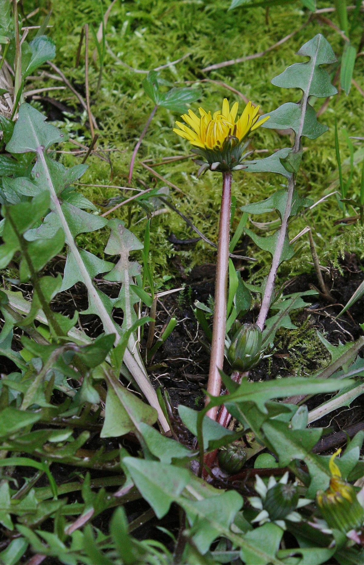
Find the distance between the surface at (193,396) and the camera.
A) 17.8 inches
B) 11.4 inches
B
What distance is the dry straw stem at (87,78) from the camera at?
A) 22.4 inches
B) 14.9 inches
B
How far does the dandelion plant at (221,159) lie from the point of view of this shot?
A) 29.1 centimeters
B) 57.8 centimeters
A
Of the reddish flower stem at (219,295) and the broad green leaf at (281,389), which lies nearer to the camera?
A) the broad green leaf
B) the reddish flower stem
A
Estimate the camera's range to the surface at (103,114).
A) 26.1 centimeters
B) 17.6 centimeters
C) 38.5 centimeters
C
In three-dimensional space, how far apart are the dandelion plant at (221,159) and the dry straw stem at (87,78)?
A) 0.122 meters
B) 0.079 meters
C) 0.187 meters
A
